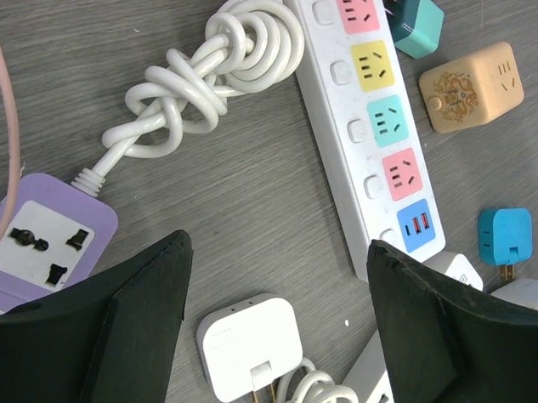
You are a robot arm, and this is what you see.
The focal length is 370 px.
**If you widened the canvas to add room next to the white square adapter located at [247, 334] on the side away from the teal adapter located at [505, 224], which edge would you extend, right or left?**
left

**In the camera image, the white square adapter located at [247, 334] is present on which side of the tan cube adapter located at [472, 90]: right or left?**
left

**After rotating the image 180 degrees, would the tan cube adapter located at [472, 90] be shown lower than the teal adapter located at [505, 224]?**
yes

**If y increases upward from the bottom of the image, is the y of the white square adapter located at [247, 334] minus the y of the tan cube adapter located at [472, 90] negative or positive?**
negative

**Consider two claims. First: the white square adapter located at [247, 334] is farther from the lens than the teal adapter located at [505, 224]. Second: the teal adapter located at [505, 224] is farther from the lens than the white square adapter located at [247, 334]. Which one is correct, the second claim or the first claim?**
the second claim

